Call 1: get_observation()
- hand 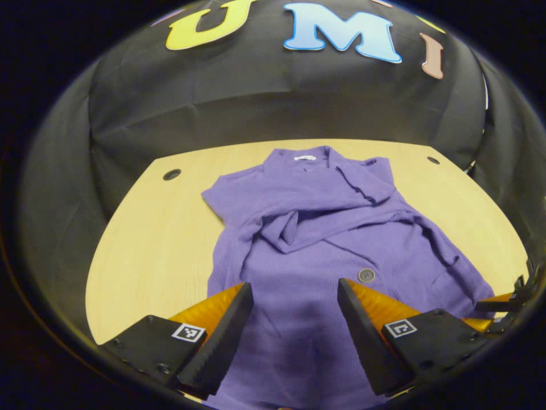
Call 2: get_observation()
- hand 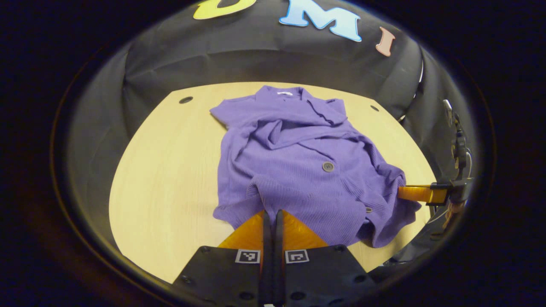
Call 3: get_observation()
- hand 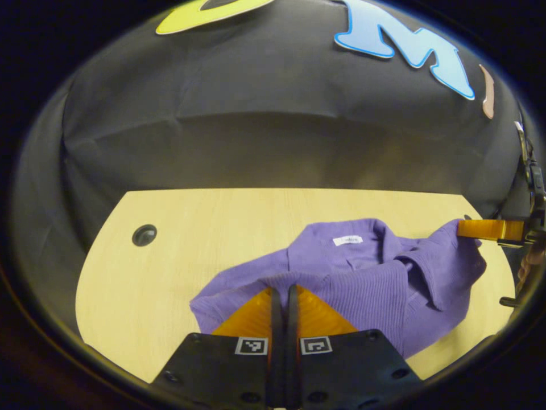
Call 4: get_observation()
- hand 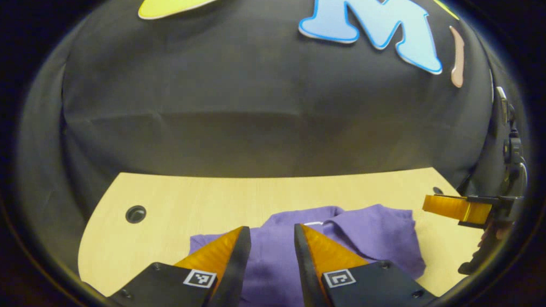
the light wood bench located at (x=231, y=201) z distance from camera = 14 inches
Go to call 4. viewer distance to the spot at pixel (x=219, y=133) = 14 inches
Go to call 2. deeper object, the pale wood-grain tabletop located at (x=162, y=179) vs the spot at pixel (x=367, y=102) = the spot at pixel (x=367, y=102)
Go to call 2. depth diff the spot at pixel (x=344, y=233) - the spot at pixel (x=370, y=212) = -2 inches
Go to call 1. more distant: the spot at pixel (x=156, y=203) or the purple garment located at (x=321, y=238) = the spot at pixel (x=156, y=203)
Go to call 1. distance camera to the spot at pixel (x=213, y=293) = 7 inches
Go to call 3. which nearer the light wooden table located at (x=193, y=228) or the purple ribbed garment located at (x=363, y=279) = the purple ribbed garment
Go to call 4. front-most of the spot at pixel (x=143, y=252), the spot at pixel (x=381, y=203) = the spot at pixel (x=143, y=252)
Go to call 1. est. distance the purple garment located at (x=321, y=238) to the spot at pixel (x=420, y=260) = 6 inches
